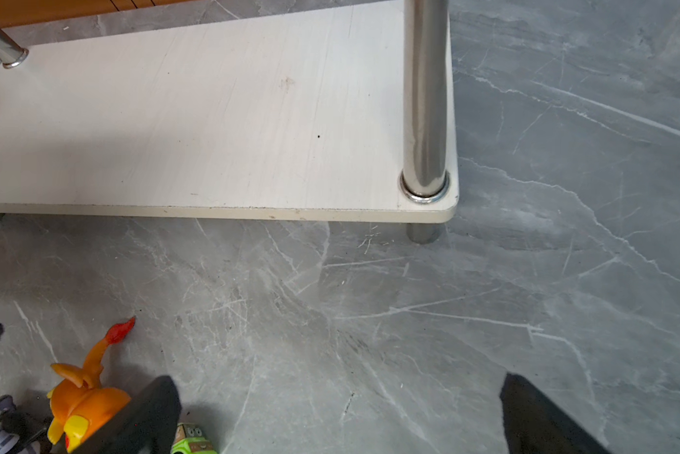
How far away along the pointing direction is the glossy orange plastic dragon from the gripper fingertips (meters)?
0.075 m
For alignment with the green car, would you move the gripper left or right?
left
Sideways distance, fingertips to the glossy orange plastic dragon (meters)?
0.166 m left
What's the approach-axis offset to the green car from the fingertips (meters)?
0.055 m
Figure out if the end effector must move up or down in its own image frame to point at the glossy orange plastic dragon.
down
